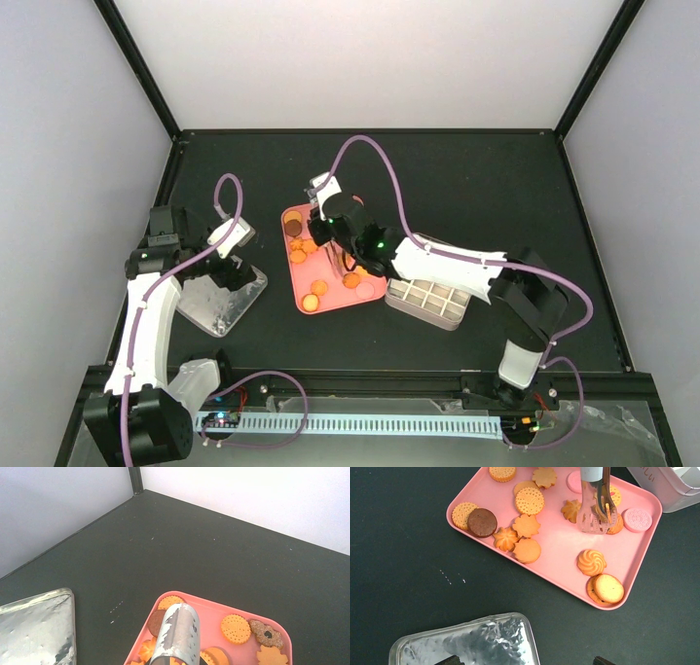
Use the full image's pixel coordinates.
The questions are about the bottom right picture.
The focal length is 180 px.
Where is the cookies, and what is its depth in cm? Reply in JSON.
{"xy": [527, 502], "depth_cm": 28.8}
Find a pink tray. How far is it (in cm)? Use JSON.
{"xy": [556, 549], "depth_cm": 27.9}
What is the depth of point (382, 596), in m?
0.263
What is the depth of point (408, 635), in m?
0.247
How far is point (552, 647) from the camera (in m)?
0.240
